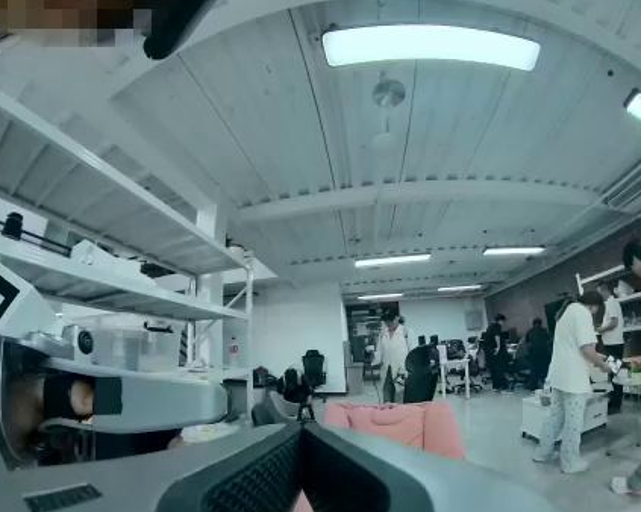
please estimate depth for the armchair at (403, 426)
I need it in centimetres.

It's 85.5 centimetres away.

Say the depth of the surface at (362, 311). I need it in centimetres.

531.9 centimetres or so.

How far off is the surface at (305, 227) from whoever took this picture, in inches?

Estimated at 135.4 inches.

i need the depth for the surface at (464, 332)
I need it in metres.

4.873 metres or so.

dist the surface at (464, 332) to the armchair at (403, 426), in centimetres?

Roughly 515.9 centimetres.

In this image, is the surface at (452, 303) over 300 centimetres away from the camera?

yes

